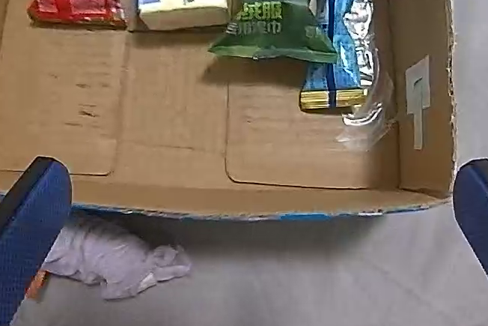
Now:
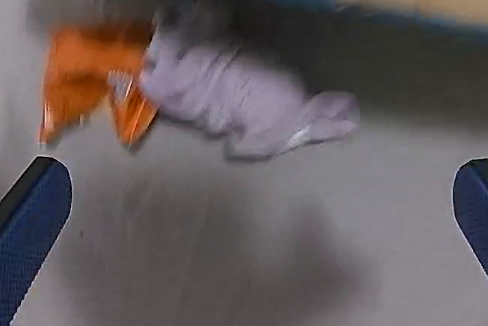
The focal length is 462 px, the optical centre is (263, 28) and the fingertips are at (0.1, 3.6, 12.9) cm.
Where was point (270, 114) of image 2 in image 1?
[121, 269]
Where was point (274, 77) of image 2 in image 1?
[119, 242]
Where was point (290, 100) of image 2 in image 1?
[134, 256]
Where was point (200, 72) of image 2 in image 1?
[66, 244]
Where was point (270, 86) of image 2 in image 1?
[118, 249]
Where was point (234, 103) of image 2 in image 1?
[94, 265]
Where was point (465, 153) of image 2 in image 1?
[283, 272]
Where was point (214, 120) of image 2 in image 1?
[84, 276]
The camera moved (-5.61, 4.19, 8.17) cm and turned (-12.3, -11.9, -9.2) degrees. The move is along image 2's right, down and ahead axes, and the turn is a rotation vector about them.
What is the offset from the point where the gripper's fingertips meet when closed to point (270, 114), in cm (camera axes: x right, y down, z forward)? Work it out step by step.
Match in image 1: (121, 269)
Lens distortion: too large to triangulate
Estimated depth ~ 22.3 cm
Right of the camera = (x - centre x) * depth / focal length = (270 - 263) * 22.3 / 462 = 0.3 cm
Down from the camera = (y - centre y) * depth / focal length = (114 - 28) * 22.3 / 462 = 4.2 cm
From the fingertips = (right, down, depth) - fingertips = (0.3, 4.2, 22.3) - (0.1, 3.6, 12.9) = (0.2, 0.6, 9.4) cm
Between the fingers? no
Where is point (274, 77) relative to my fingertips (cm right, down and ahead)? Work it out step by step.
Match in image 1: (119, 242)
Lens distortion: too large to triangulate
Estimated depth ~ 22.5 cm
Right of the camera = (x - centre x) * depth / focal length = (274 - 263) * 22.5 / 462 = 0.5 cm
Down from the camera = (y - centre y) * depth / focal length = (77 - 28) * 22.5 / 462 = 2.4 cm
From the fingertips = (right, down, depth) - fingertips = (0.5, 2.4, 22.5) - (0.1, 3.6, 12.9) = (0.4, -1.2, 9.6) cm
Between the fingers? no
